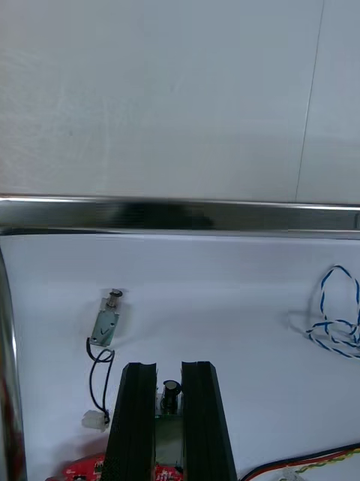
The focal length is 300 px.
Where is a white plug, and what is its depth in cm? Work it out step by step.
Location: (94, 421)
Edges: (83, 417), (106, 422)
Span in pixels = √((106 − 83)² + (422 − 417)²) = 24 px
Real span ≈ 1.3 cm
Distance = focal length × real span / span in pixels = 300 × 1.3 / 24 = 16.2 cm
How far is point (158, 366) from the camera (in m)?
0.163
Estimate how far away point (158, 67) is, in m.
0.126
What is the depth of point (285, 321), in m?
0.165
